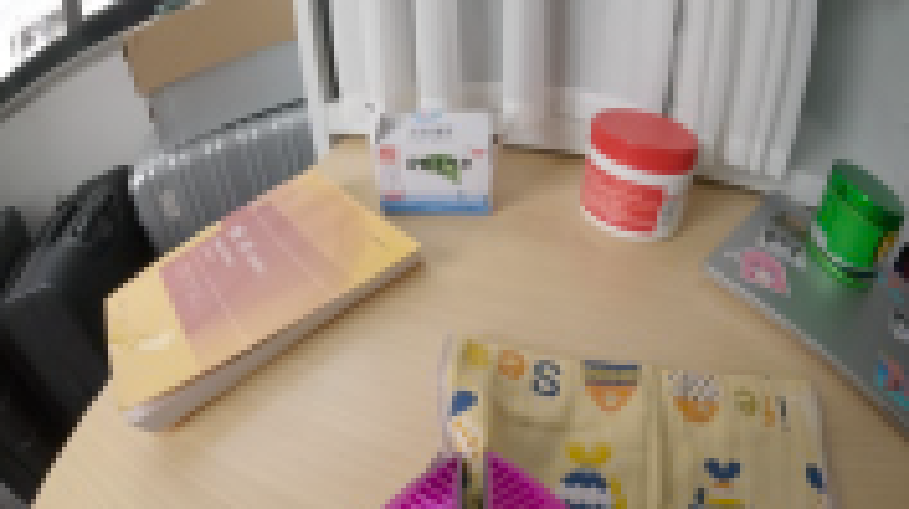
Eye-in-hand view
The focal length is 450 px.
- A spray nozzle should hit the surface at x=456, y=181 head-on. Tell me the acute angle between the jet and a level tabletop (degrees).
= 4
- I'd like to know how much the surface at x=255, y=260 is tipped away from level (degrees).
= 2
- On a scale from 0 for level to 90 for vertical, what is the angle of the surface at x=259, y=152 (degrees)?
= 87
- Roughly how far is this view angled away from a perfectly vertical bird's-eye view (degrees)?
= 52
